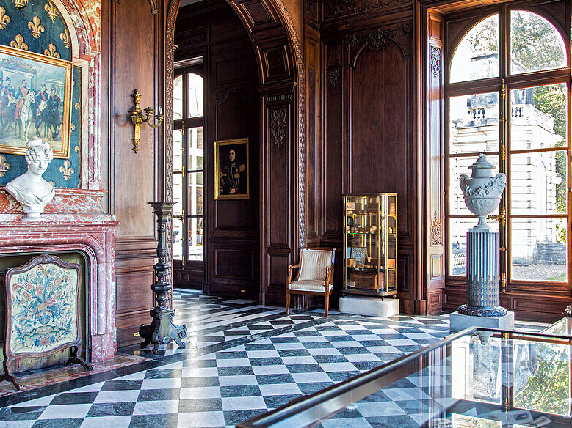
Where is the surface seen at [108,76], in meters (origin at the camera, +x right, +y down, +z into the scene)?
(-1.75, -1.36, 5.49)

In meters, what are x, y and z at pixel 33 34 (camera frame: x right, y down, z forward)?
(-2.20, -1.57, 4.86)

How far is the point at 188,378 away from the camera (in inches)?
178

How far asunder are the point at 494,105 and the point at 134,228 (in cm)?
509

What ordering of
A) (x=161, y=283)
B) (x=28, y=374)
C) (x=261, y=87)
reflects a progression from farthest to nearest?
(x=261, y=87), (x=161, y=283), (x=28, y=374)

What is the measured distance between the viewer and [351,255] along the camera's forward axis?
25.3 feet

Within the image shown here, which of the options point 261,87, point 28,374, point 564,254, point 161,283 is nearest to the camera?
point 28,374

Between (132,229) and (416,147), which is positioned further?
(416,147)

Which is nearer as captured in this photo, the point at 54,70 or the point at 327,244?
the point at 54,70

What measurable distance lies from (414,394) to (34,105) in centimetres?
419

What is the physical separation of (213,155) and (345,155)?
259cm

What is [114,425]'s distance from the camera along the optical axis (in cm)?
349

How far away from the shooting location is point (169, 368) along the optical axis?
191 inches

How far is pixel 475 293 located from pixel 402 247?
1.74 metres

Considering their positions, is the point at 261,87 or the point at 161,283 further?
the point at 261,87

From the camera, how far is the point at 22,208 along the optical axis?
468 centimetres

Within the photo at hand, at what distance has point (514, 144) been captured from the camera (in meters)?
7.43

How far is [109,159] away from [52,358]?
1.91m

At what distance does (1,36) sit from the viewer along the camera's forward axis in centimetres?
463

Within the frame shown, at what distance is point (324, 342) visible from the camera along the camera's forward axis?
585 cm

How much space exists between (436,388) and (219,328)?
4.65 metres

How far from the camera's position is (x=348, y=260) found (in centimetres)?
774

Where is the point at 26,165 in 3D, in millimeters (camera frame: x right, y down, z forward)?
(-2221, -420, 4798)
